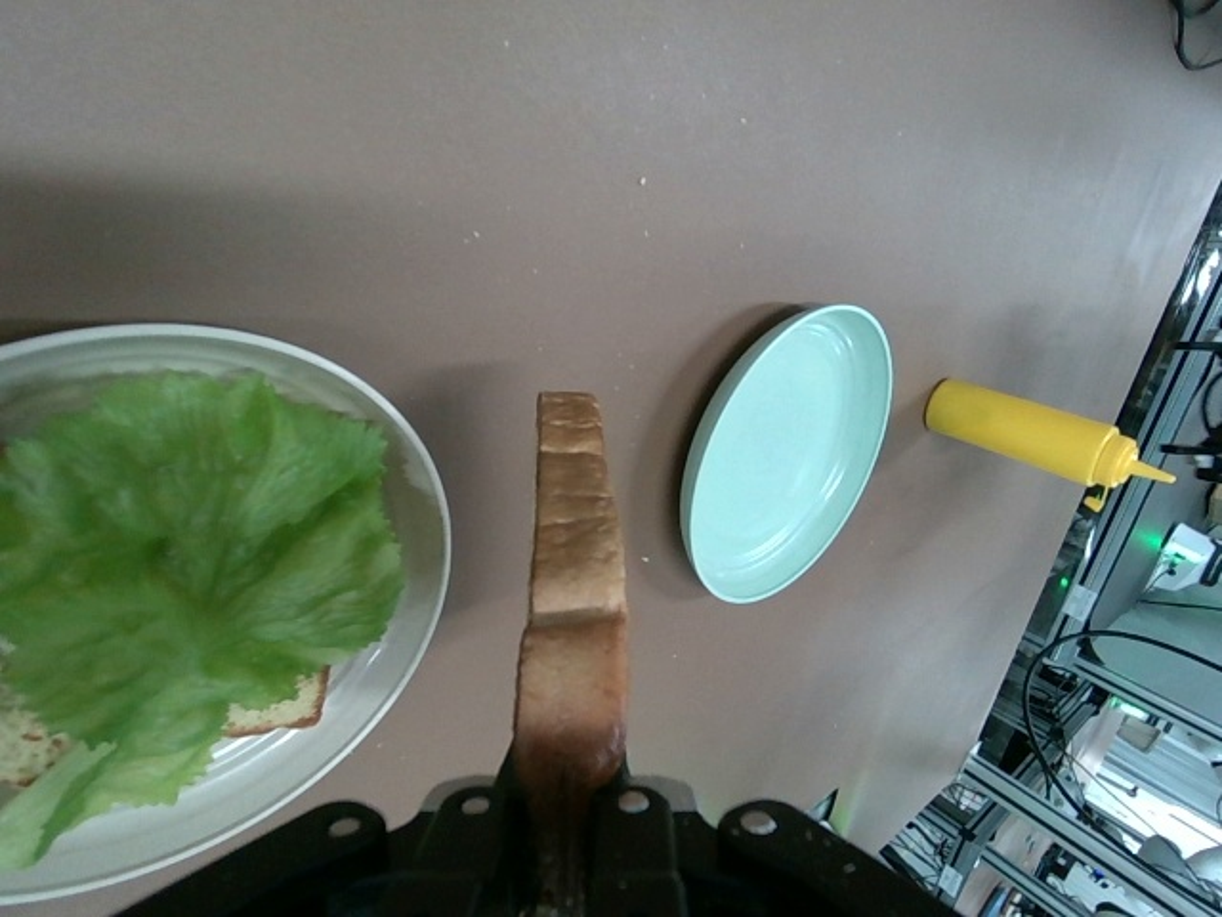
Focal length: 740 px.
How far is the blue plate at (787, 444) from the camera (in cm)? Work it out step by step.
Physical span: about 20.3 cm
Edges: (712, 593), (855, 308)
Span in the image = sqrt((855 - 712)^2 + (593 - 308)^2) = 319 px
Distance = focal length * physical span / span in the image = 740 * 20.3 / 319 = 47.1 cm
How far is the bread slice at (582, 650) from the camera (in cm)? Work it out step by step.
Physical span: about 2.0 cm
Edges: (522, 646), (626, 654)
Span in the image = sqrt((626 - 522)^2 + (654 - 646)^2) = 104 px
Distance = focal length * physical span / span in the image = 740 * 2.0 / 104 = 14.2 cm
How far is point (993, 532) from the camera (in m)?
0.961
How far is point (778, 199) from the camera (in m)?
0.411
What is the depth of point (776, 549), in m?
0.549
